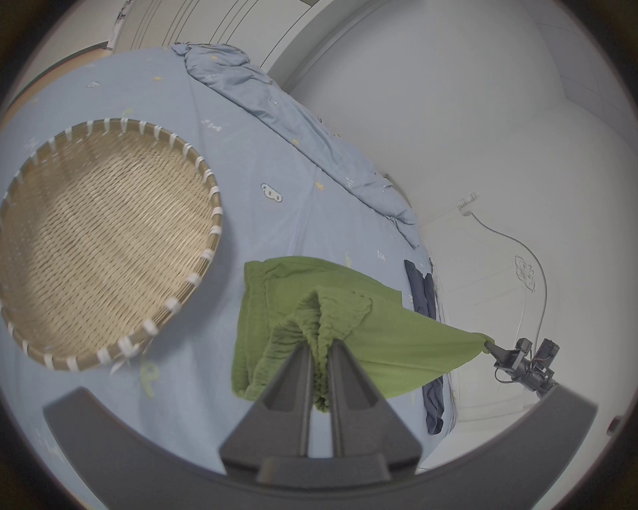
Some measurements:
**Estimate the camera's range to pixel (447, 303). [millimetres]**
876 mm.

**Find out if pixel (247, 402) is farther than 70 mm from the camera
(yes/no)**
Yes.

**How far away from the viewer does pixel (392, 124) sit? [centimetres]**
115.3 cm.

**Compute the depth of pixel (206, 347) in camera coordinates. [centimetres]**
15.9 cm.

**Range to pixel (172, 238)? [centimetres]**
16.4 cm.

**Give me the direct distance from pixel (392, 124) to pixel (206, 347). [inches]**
67.8 in.

